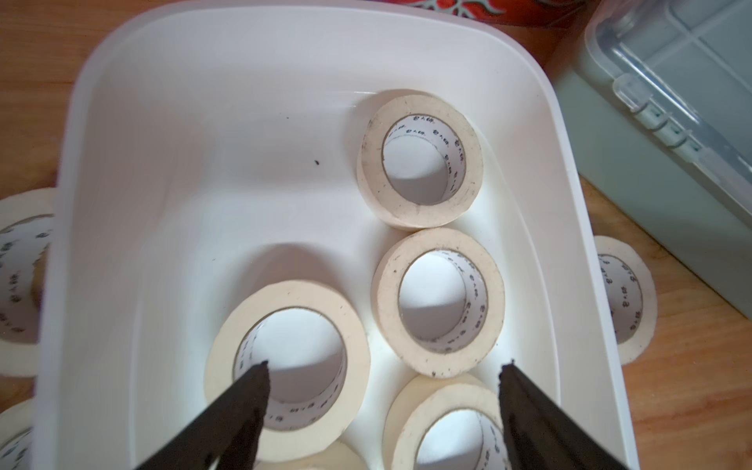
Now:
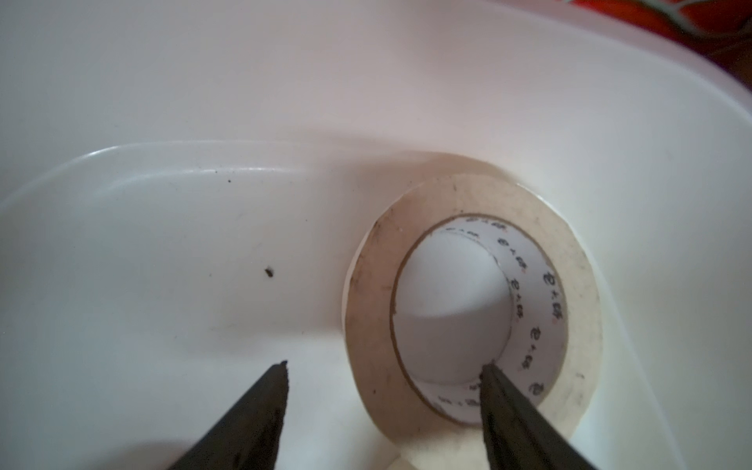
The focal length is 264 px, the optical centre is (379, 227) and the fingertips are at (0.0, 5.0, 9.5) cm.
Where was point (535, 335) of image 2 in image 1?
[455, 175]
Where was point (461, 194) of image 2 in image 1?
[409, 104]
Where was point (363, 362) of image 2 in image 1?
[372, 180]
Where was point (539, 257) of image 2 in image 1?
[450, 132]
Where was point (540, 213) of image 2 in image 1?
[449, 111]
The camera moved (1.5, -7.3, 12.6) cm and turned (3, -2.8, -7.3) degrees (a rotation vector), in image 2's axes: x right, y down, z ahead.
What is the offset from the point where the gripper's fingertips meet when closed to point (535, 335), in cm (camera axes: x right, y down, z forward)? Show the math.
Match in image 1: (455, 175)
Lens distortion: small, but non-square pixels can throw off triangulation
Depth by eye ≈ 13.0 cm
Right of the camera ≈ 7.7 cm
Down from the camera ≈ 5.0 cm
Offset = (right, down, depth) − fingertips = (7.7, 5.0, 13.0) − (0.0, 5.0, 9.5) = (7.7, 0.0, 3.5) cm
Between the fingers? no
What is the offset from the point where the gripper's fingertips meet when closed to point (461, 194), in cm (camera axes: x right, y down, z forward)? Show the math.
Match in image 1: (409, 104)
Lens distortion: small, but non-square pixels can throw off triangulation
Depth by eye ≈ 11.8 cm
Right of the camera = (x − centre x) × depth / focal length = (461 − 379) × 11.8 / 264 = 3.7 cm
Down from the camera = (y − centre y) × depth / focal length = (194 − 227) × 11.8 / 264 = -1.5 cm
Offset = (right, down, depth) − fingertips = (3.7, -1.5, 11.8) − (0.0, 5.0, 9.5) = (3.7, -6.5, 2.3) cm
Between the fingers? no
